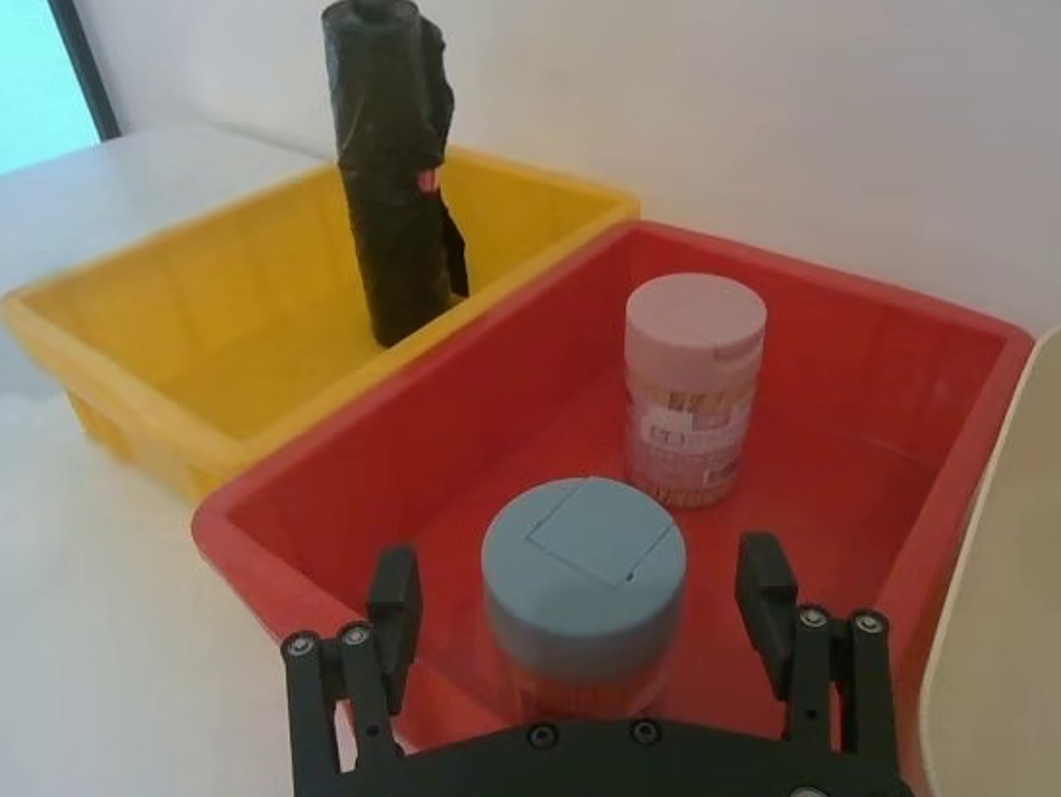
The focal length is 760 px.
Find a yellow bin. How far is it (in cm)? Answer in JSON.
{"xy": [203, 343], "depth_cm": 39.5}
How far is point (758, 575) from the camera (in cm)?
16.0
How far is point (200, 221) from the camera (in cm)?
37.2
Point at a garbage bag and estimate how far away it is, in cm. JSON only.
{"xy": [391, 99], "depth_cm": 31.1}
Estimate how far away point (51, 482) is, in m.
0.335
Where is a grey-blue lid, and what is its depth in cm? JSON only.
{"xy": [580, 556], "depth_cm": 17.9}
